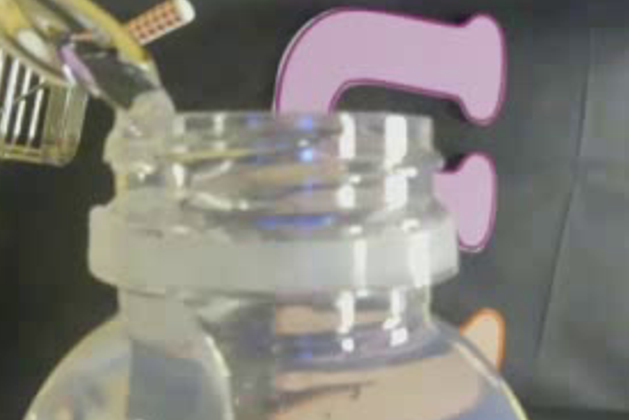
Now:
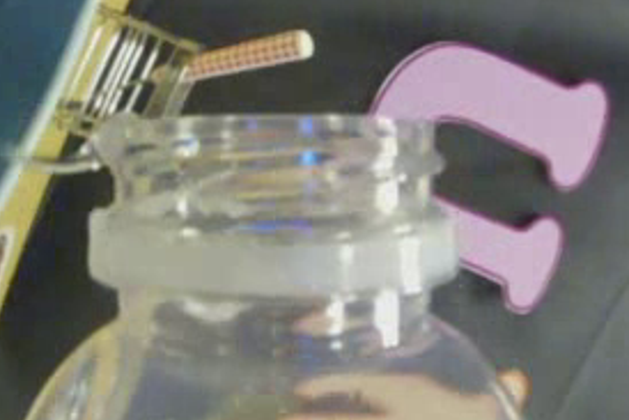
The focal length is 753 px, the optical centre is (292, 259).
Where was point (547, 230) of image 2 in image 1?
[478, 166]
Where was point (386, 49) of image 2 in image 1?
[279, 28]
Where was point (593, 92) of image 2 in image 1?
[485, 26]
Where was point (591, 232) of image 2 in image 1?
[520, 158]
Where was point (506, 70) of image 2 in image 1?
[396, 23]
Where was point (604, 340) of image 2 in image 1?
[565, 258]
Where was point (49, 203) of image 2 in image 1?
out of view
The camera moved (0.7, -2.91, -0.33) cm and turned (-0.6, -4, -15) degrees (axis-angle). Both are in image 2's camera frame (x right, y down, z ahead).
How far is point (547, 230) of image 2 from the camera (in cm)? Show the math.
In image 1: (478, 166)
Lens distortion: too large to triangulate
Depth ~ 91.0 cm
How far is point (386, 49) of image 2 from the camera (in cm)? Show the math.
In image 1: (279, 28)
Lens distortion: too large to triangulate
Depth ~ 83.5 cm
